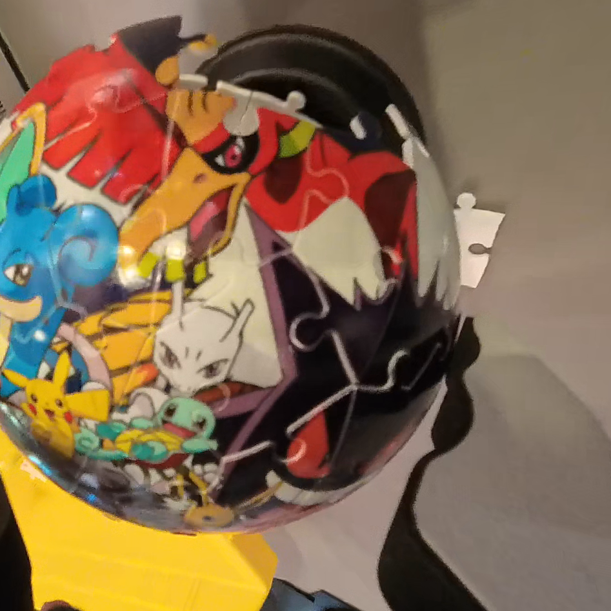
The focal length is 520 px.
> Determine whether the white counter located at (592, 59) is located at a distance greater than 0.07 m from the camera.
yes
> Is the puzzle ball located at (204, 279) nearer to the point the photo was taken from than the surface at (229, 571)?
yes
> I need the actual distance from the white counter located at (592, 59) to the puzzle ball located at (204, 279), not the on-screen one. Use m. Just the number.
0.132
